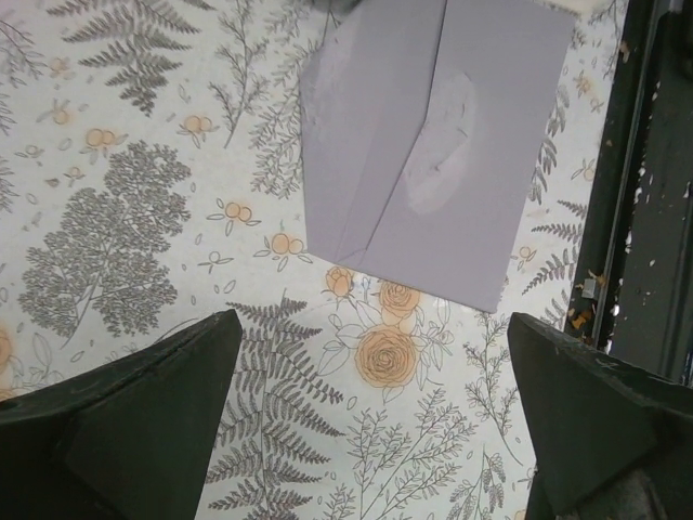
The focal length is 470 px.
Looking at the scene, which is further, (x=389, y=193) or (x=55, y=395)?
(x=389, y=193)

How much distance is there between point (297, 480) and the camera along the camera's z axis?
288 millimetres

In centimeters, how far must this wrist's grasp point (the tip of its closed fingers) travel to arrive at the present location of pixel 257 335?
16.1

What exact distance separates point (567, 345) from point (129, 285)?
26.2cm

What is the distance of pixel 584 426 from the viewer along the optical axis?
0.09 meters

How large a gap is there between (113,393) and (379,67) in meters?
0.28

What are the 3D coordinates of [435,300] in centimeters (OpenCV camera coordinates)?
(5.9, 2.7, 30.1)

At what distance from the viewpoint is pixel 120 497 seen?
0.09 meters

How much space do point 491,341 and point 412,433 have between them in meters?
0.08

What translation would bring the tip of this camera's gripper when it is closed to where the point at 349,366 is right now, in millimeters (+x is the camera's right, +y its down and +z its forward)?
(-6, 47, 146)

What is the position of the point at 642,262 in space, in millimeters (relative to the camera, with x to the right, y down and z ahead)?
(206, 2, 310)

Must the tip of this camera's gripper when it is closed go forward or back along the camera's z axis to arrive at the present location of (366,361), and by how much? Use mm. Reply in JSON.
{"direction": "forward", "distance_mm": 147}

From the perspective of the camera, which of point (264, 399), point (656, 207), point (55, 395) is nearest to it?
point (55, 395)

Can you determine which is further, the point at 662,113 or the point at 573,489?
the point at 662,113

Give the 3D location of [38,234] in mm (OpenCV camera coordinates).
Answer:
(-187, -15, 293)

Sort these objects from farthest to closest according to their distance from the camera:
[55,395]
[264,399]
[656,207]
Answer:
[656,207], [264,399], [55,395]

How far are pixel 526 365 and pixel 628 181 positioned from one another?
25.4 cm

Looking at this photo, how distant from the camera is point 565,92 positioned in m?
0.32

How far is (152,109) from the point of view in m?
0.30

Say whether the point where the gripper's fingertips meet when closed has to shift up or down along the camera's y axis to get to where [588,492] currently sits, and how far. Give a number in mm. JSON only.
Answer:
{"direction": "down", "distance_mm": 27}

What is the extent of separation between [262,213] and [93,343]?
0.13 meters

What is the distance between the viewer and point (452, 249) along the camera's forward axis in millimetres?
304

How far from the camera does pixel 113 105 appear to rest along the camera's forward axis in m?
0.30

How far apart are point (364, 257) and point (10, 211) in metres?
0.22

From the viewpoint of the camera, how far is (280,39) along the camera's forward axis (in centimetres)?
31.0

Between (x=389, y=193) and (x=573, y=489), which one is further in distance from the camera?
(x=389, y=193)

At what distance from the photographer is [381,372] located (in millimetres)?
296
